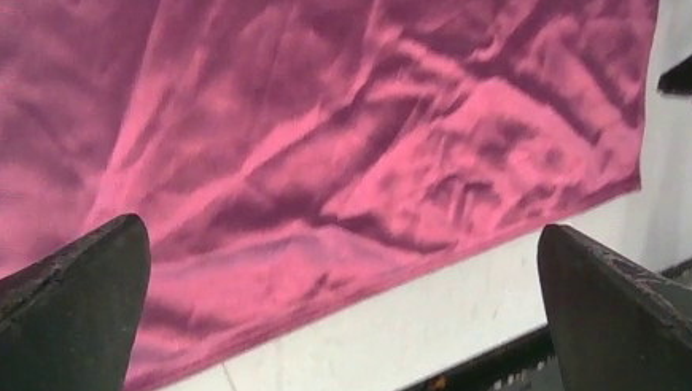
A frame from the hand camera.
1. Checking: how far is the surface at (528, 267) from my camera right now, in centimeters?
Maybe 47.3 cm.
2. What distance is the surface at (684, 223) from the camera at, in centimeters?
The camera is 60.2 cm from the surface at (684, 223).
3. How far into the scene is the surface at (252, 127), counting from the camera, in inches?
That's 12.2 in.
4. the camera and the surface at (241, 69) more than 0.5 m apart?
no
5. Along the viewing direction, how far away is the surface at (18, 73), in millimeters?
Looks like 246 mm.
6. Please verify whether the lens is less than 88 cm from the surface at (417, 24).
yes
